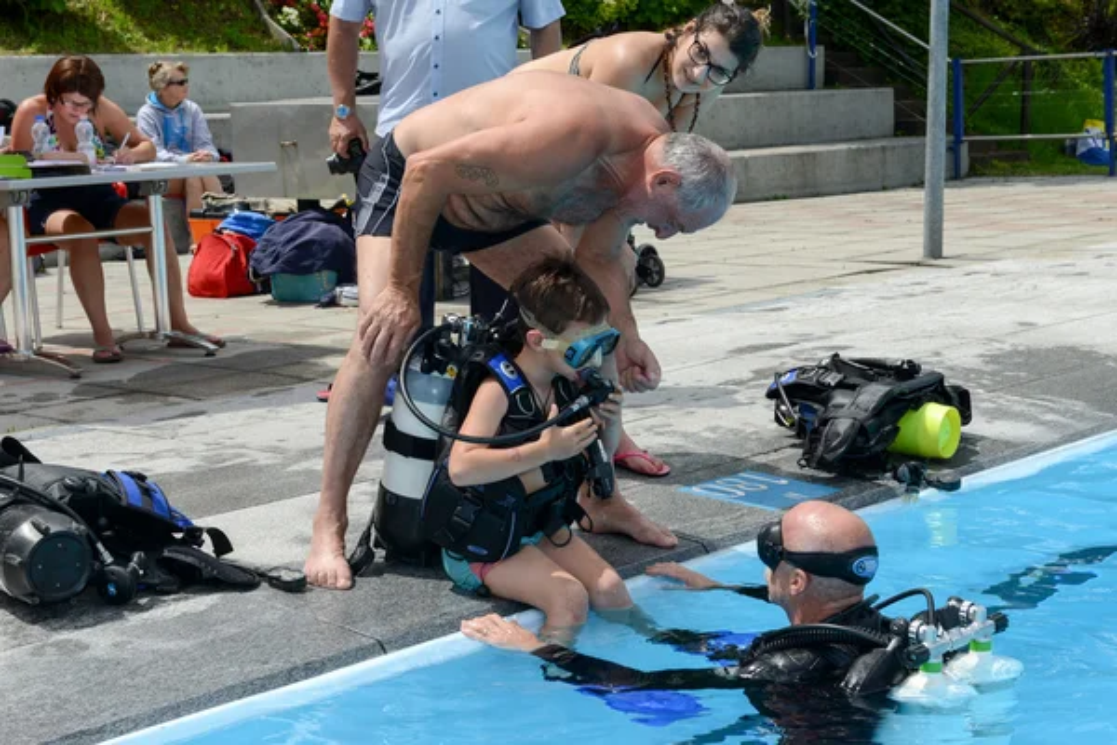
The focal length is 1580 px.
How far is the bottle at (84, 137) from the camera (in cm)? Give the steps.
Opposite edges: (83, 116), (91, 165)
True span ≈ 27.9 cm
Apparent span = √((91 − 83)² + (165 − 116)²) = 50 px
Depth = focal length × true span ÷ apparent span = 1580 × 27.9 ÷ 50 = 881.6 cm
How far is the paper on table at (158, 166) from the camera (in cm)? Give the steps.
Opposite edges: (139, 166), (178, 164)
True span ≈ 21.6 cm
Apparent span = √((178 − 139)² + (166 − 164)²) = 39 px
Depth = focal length × true span ÷ apparent span = 1580 × 21.6 ÷ 39 = 875.1 cm
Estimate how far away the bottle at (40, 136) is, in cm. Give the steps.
Opposite edges: (41, 115), (41, 157)
True span ≈ 23.6 cm
Apparent span = 157 − 115 = 42 px
Depth = focal length × true span ÷ apparent span = 1580 × 23.6 ÷ 42 = 887.8 cm
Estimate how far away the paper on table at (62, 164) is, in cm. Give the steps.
Opposite edges: (32, 163), (87, 163)
True span ≈ 28.4 cm
Apparent span = 87 − 32 = 55 px
Depth = focal length × true span ÷ apparent span = 1580 × 28.4 ÷ 55 = 815.9 cm
